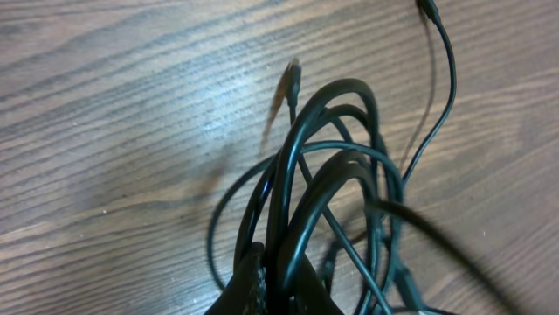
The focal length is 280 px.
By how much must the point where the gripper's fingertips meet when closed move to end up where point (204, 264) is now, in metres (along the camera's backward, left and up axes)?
(-0.108, 0.053, -0.043)

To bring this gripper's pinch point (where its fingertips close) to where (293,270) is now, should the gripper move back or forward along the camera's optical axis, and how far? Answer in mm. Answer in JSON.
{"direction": "back", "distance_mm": 20}

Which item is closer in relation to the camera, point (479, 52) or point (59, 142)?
point (59, 142)

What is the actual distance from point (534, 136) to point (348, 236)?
25.4 centimetres

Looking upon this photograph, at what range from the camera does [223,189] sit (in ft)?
0.681

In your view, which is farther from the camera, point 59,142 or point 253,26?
point 253,26

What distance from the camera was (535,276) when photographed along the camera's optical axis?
1.032 ft

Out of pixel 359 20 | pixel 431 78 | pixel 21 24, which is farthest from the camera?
pixel 431 78

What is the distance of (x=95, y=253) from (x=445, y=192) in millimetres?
295

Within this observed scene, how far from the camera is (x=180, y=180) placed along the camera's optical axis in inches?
7.81

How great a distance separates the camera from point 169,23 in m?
0.196

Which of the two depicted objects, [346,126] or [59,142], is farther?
[346,126]

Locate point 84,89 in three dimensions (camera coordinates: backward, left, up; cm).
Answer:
(-18.0, 12.6, 4.4)

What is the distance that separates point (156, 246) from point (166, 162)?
0.058 metres

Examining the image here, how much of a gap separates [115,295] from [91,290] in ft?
0.049

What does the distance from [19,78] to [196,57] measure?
10.5 centimetres

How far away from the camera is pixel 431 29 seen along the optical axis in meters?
0.267

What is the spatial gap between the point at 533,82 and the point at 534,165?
92mm

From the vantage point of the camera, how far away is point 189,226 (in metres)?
0.200

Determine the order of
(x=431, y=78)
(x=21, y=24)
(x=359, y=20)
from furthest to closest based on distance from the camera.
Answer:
(x=431, y=78)
(x=359, y=20)
(x=21, y=24)

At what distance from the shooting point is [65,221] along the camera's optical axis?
0.177 metres

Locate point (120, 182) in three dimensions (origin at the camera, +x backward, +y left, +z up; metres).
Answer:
(-0.187, 0.105, -0.016)

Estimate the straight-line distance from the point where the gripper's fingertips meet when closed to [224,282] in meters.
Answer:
0.133

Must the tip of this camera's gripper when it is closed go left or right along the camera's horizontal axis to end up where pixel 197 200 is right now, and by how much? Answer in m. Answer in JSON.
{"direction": "left", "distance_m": 0.058}

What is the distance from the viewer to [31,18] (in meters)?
0.171

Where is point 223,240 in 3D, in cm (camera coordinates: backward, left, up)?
(-20.8, 4.2, -6.0)

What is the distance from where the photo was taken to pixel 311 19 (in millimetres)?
229
